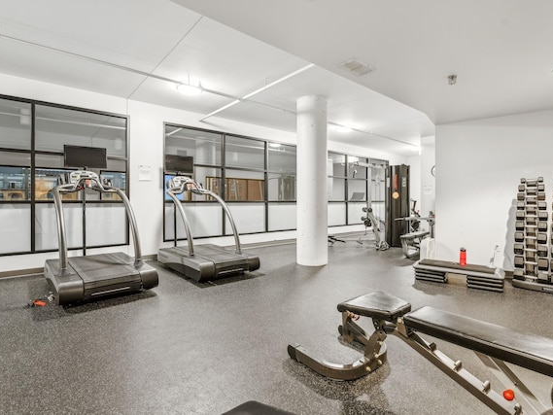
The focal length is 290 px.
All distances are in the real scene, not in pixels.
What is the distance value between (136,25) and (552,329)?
5.23 meters

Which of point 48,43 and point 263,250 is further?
point 263,250

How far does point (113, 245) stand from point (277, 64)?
441 cm

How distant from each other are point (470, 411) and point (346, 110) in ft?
18.3

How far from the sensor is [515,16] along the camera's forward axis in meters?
2.13

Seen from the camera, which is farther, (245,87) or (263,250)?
(263,250)

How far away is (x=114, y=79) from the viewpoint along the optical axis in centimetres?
482

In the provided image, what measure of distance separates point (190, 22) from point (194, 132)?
4106 millimetres

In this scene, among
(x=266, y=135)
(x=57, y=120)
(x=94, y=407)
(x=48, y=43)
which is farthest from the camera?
(x=266, y=135)

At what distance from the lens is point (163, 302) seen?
11.6 ft

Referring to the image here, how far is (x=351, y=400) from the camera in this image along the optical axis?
1730 mm

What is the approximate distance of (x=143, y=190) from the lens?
591 cm

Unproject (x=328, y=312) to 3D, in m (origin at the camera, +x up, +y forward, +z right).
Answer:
(-1.13, 3.13, 0.56)

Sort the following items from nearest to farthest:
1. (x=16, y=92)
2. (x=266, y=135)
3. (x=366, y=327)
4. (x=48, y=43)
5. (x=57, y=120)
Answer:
(x=366, y=327), (x=48, y=43), (x=16, y=92), (x=57, y=120), (x=266, y=135)

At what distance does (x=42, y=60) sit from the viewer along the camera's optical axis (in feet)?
13.8

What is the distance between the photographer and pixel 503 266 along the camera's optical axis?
14.7 ft

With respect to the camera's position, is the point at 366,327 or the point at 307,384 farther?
the point at 366,327

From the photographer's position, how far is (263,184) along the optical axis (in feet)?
25.6

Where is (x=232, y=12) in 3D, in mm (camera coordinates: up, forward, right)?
(1487, 2232, -330)

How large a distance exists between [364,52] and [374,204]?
30.4ft

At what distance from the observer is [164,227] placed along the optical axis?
6.18m

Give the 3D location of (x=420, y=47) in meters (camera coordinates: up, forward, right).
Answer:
(1.46, 2.61, 1.31)

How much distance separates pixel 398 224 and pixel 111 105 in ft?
23.1
